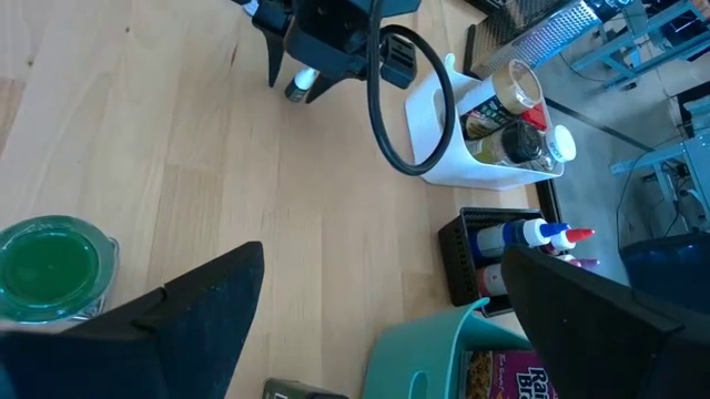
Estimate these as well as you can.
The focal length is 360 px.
Aligning with the green-lidded jar at pixel (50, 266). Lateral correction? Vertical correction? [cm]
Answer: 13.6 centimeters to the left and 2.3 centimeters down
In the approach direction, what's the distance between the fingertips and the green-lidded jar at pixel (50, 266)? [cm]
Answer: about 3.3 centimeters
